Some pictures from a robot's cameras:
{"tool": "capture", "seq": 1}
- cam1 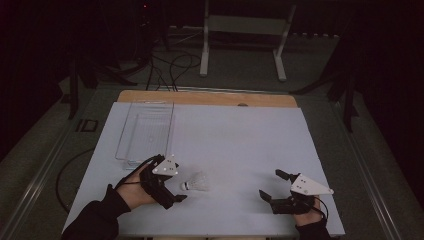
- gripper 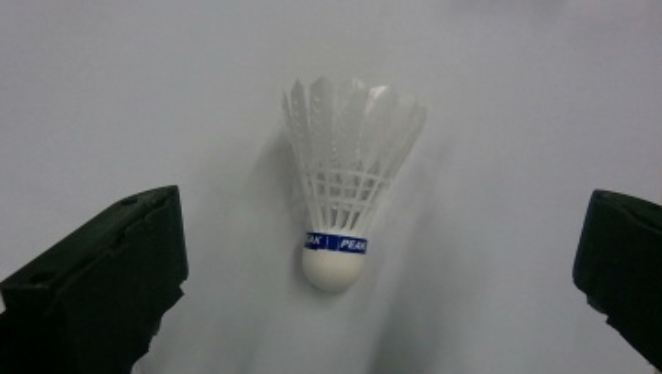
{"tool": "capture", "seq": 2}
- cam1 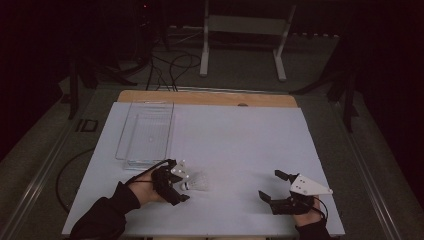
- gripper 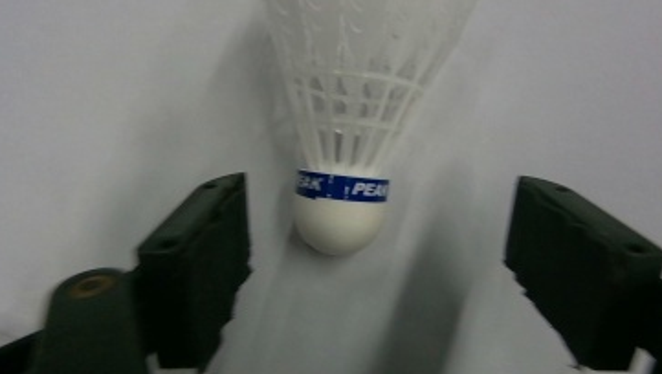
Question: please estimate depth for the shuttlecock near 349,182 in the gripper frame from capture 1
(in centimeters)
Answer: 15.6

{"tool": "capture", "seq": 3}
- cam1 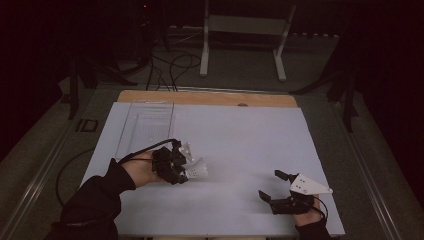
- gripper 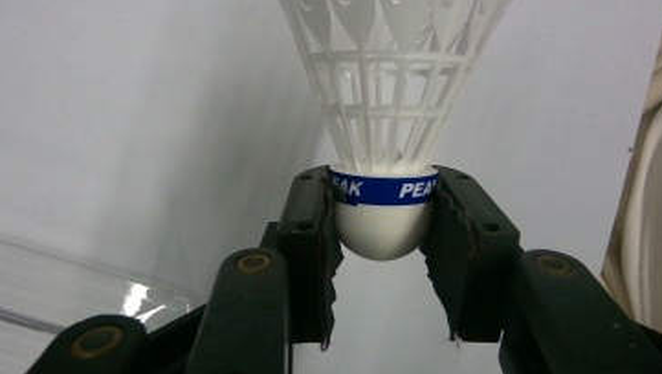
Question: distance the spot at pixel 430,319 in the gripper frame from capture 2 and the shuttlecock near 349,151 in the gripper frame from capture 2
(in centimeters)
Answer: 5.8

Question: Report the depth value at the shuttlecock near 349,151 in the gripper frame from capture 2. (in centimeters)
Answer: 10.0

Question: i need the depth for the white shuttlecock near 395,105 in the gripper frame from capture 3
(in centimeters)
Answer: 8.3

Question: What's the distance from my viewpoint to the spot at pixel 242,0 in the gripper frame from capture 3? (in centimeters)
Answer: 20.9

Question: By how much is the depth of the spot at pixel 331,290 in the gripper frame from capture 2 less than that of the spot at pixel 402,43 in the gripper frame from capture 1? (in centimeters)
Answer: 11.0

